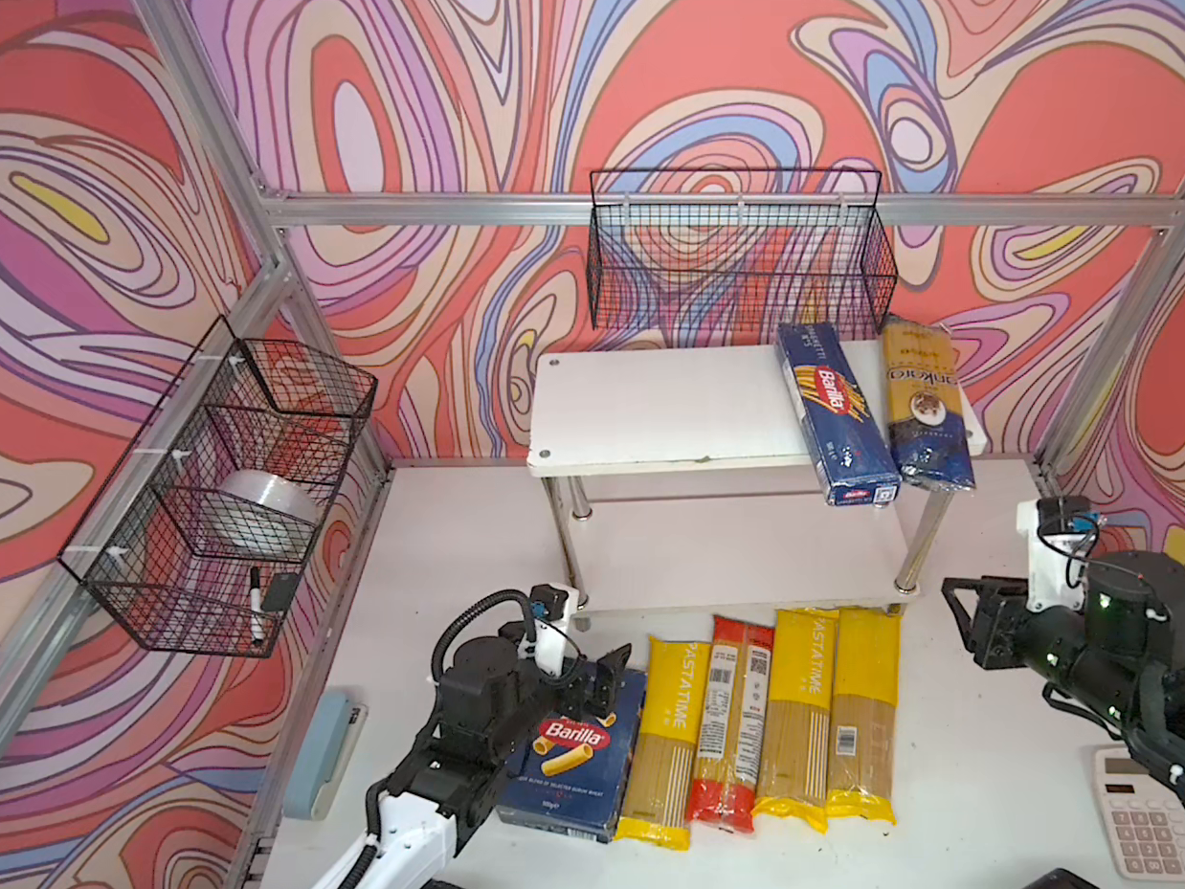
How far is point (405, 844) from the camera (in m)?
0.534
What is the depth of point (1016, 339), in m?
1.108
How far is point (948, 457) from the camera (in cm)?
71.8
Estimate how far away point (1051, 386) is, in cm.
118.1
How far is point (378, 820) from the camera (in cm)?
54.0
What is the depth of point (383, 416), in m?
1.185
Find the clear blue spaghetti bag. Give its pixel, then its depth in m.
(928, 433), 0.737 m
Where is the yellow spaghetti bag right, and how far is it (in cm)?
(867, 670), 97.1 cm
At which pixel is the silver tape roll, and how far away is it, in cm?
(262, 512), 70.7 cm
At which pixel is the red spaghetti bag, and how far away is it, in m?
(724, 785), 0.839 m
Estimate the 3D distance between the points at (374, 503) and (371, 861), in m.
0.836
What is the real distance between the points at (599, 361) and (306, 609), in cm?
58.8
